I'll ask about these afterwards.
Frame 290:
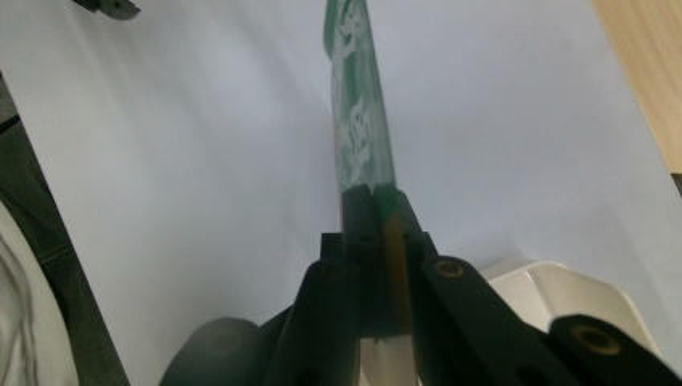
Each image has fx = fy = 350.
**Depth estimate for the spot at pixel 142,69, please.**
~311 mm

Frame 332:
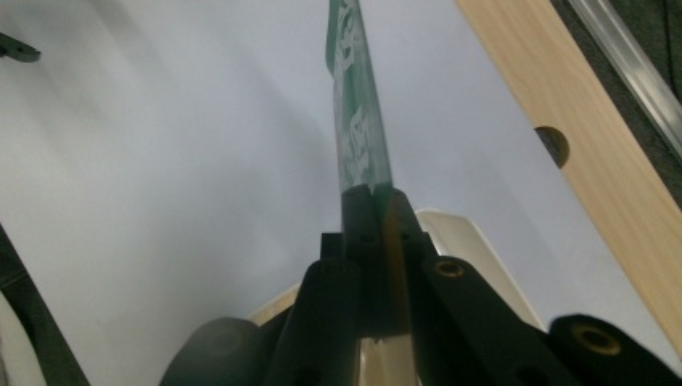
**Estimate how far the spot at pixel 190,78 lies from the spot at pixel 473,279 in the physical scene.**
~349 mm

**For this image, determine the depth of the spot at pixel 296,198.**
~337 mm

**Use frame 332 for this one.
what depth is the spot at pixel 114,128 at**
~344 mm

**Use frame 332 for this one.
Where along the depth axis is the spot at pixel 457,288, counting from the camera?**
~66 mm

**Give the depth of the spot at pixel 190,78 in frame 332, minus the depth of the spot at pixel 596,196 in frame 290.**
56 mm

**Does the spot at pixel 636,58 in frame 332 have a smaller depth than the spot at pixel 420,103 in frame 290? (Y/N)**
N

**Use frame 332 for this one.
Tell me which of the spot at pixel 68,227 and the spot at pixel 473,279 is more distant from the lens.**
the spot at pixel 68,227

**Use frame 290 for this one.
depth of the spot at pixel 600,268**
~287 mm

